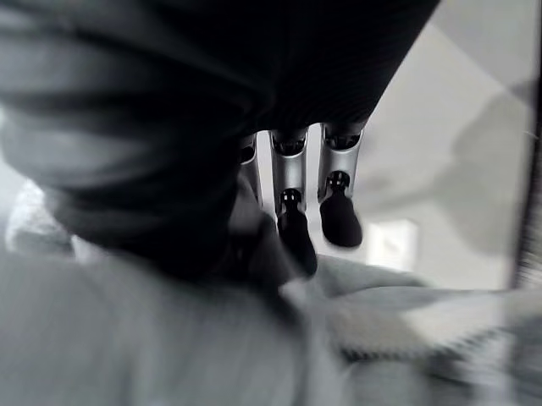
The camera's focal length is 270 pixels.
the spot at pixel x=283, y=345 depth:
75 millimetres
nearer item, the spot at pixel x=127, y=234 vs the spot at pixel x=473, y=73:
the spot at pixel x=127, y=234
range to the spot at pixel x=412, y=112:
411 millimetres
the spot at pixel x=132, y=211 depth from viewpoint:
65 millimetres
